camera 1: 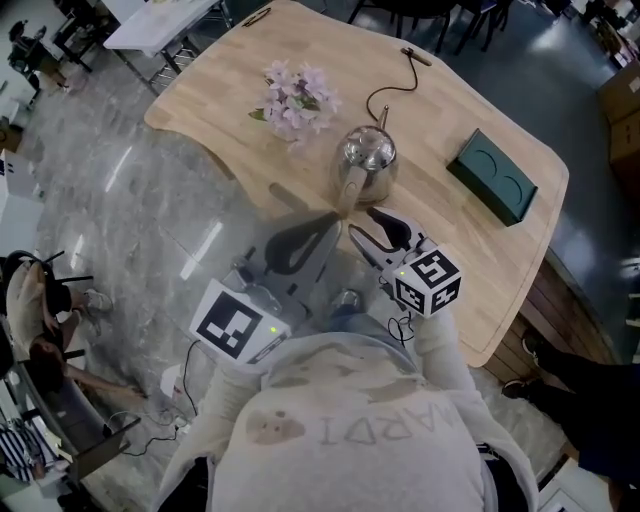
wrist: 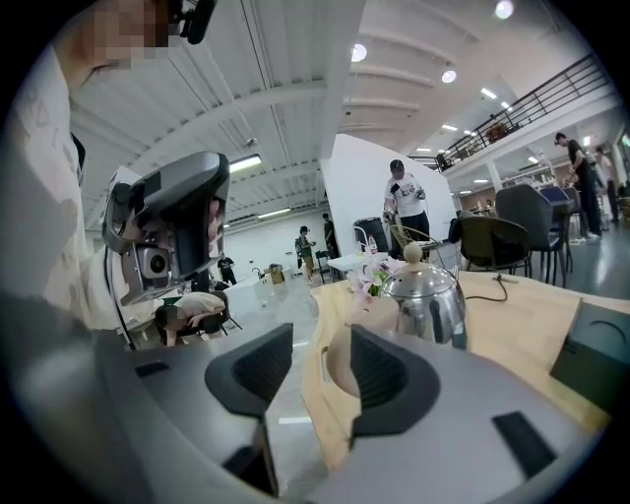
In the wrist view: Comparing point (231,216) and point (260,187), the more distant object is point (231,216).
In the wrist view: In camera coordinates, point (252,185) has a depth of 2.93 meters.
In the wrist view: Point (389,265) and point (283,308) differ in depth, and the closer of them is point (389,265).
